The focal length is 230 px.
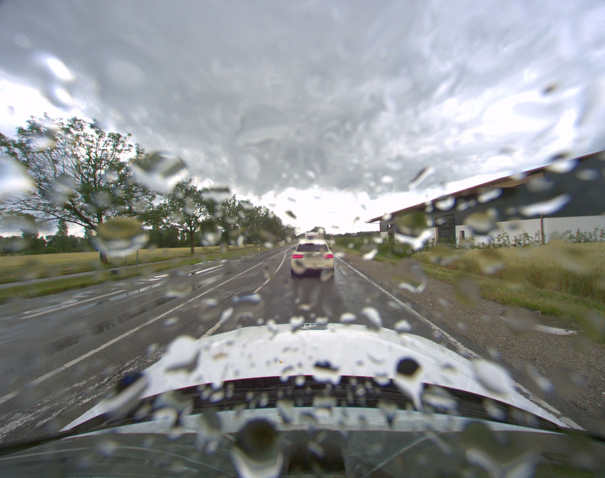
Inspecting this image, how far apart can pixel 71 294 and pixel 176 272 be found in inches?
194

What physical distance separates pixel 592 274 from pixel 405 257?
12451mm

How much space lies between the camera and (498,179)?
22.7m

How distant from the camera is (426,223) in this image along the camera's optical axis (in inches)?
1866

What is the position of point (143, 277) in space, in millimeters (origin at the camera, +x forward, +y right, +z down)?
(11879, -8584, 2061)

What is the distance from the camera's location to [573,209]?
22.9 meters

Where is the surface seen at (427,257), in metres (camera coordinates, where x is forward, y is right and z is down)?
(14.64, 7.82, 1.26)

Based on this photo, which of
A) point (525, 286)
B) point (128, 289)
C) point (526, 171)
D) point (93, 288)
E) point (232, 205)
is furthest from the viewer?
point (232, 205)

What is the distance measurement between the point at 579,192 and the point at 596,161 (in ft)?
11.5

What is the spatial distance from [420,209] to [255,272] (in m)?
48.2

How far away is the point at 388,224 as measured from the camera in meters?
71.2

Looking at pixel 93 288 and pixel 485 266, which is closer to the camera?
pixel 93 288

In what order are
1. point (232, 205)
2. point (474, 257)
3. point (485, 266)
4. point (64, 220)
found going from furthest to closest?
point (232, 205), point (64, 220), point (474, 257), point (485, 266)

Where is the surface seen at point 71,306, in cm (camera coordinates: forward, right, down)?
(615, -640, 183)

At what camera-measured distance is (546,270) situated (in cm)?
706

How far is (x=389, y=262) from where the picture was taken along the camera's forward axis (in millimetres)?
14296

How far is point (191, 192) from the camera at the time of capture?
3257 cm

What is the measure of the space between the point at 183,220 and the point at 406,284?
1140 inches

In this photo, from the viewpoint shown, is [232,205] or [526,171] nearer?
[526,171]

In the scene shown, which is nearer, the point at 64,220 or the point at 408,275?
the point at 408,275

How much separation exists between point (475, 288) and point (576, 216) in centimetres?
2777

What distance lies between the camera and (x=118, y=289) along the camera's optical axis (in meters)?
8.38

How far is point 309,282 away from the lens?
7857mm
